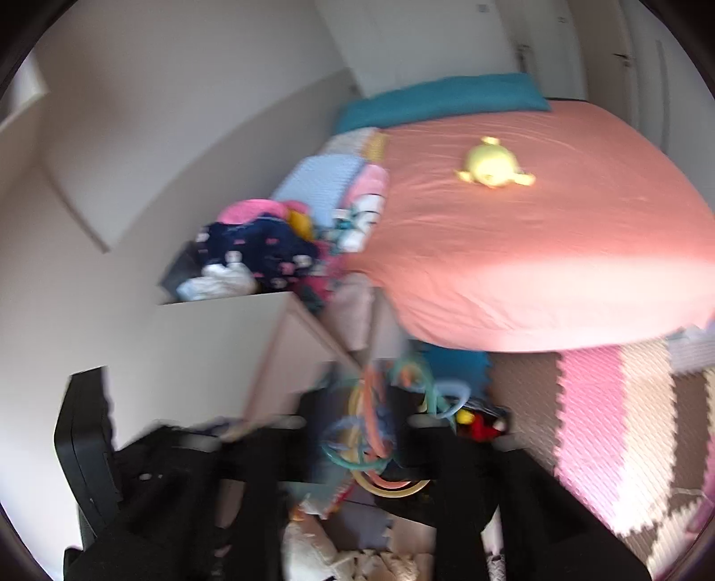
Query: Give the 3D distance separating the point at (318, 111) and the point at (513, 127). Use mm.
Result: ~1105 mm
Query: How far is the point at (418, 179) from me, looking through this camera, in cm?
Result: ~95.0 cm
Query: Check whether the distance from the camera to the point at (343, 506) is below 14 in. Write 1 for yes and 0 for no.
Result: 0
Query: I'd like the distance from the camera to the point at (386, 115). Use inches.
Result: ~54.7 in
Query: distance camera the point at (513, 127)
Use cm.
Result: ~97.2 cm
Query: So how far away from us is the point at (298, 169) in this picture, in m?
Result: ~0.993 m
